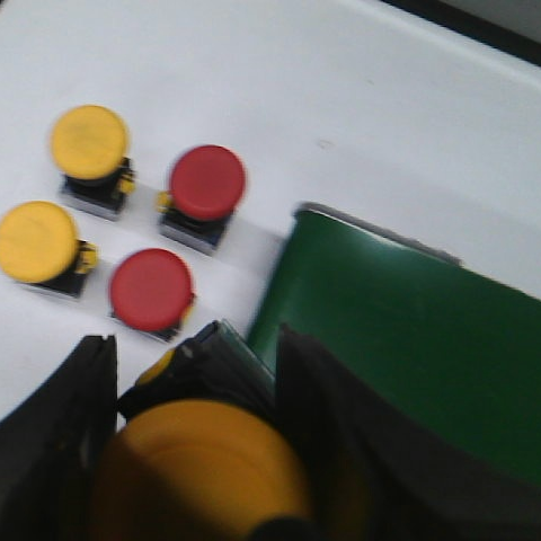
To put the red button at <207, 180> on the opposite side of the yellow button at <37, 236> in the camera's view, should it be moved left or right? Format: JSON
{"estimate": "left"}
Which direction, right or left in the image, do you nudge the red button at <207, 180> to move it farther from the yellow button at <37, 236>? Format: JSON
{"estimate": "right"}
